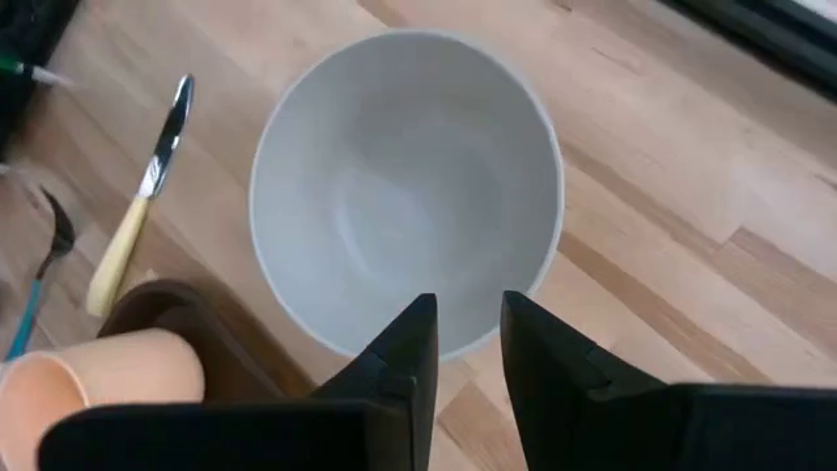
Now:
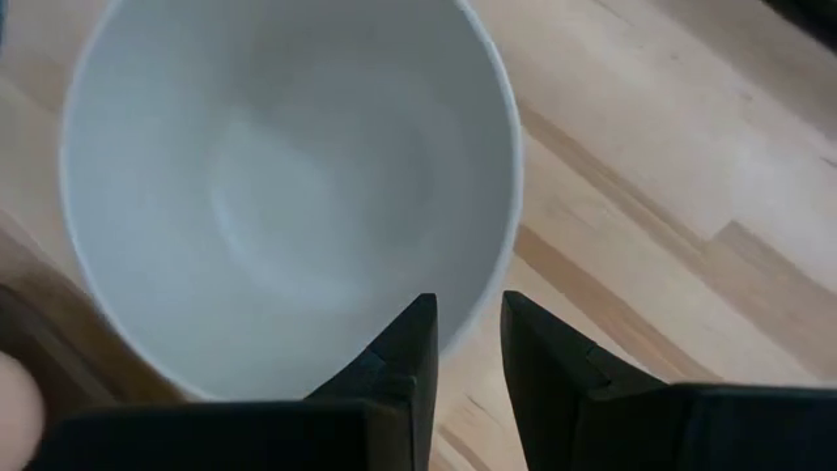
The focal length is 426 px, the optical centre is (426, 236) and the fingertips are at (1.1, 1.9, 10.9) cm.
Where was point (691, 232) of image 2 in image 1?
[706, 236]
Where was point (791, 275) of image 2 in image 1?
[796, 268]
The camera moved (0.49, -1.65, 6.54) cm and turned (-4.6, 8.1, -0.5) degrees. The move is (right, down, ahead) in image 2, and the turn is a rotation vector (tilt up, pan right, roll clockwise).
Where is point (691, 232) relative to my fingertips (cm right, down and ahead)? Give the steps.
In image 1: (706, 236)
Lens distortion: small
Corrected for the turn = (706, 236) rotated by (4.6, -8.1, 0.5) degrees = (627, 205)
Parallax in x = 627 - 691 = -64 px
Pixels from centre = 627 - 426 = 201 px
Depth = (focal length * move right - pixels from centre * move ahead) / parallax = (426 * 0.49 - 201 * 6.54) / (-64) = (208.74 - 1314.54) / (-64) = -1105.8 / (-64) = 17.3 cm
Right of the camera = (x - centre x) * depth / focal length = (691 - 426) * 17.3 / 426 = 10.8 cm
Down from the camera = (y - centre y) * depth / focal length = (232 - 236) * 17.3 / 426 = -0.2 cm
From the fingertips = (right, down, depth) - fingertips = (10.8, -0.2, 17.3) - (1.1, 1.9, 10.9) = (9.7, -2.1, 6.4) cm
Between the fingers? no
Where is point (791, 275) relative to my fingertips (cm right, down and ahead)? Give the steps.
In image 1: (796, 268)
Lens distortion: small
Corrected for the turn = (796, 268) rotated by (4.6, -8.1, 0.5) degrees = (700, 235)
Parallax in x = 700 - 791 = -91 px
Pixels from centre = 700 - 426 = 274 px
Depth = (focal length * move right - pixels from centre * move ahead) / parallax = (426 * 0.49 - 274 * 6.54) / (-91) = (208.74 - 1791.96) / (-91) = -1583.22 / (-91) = 17.4 cm
Right of the camera: about 15.2 cm
Down from the camera: about 1.6 cm
From the fingertips = (right, down, depth) - fingertips = (15.2, 1.6, 17.4) - (1.1, 1.9, 10.9) = (14.1, -0.3, 6.5) cm
Between the fingers? no
